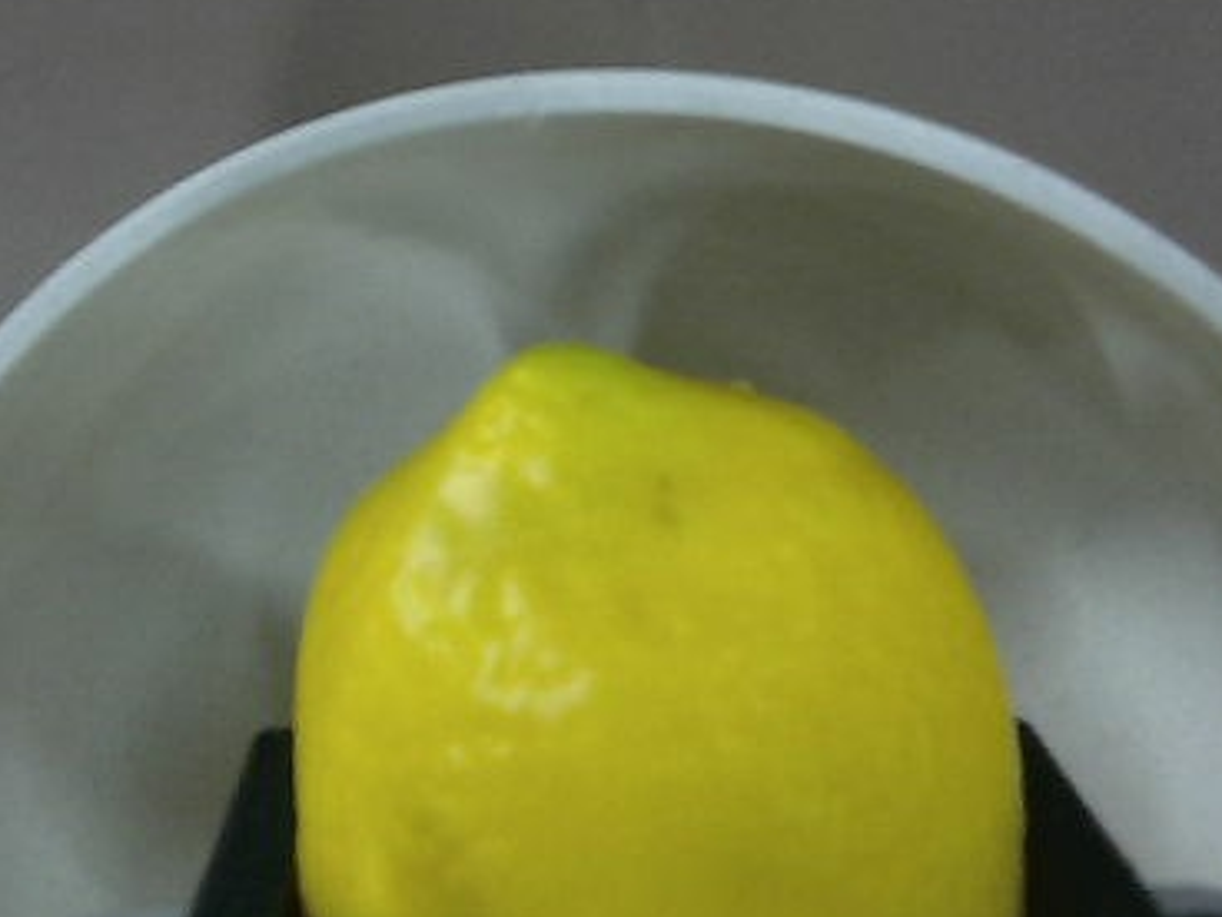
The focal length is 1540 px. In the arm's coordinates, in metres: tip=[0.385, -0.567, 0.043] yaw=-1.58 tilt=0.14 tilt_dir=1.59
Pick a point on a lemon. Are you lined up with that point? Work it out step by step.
Lemon: pixel (662, 755)
Where the gripper would land: (663, 633)
Offset right in the picture: about 0.006 m
Offset up in the picture: about 0.024 m (as if seen from straight overhead; perspective puts the point's pixel below the landing spot)
Picture right, in the arm's axes = (cos(yaw), sin(yaw)) = (cos(-1.58), sin(-1.58)) = (-0.009, -1.000)
Picture up, in the arm's axes = (-sin(yaw), cos(yaw)) = (1.000, -0.009)
Move = offset right * picture right + offset up * picture up = 0.006 * (-0.009, -1.000) + 0.024 * (1.000, -0.009) = (0.024, -0.006) m
Goal = tip + move = (0.385, -0.567) + (0.024, -0.006) = (0.409, -0.573) m
Length of the move = sqrt(0.024^2 + (-0.006)^2) = 0.025 m
Lined up (within 0.02 m)? 0.025 >= 0.02, so no
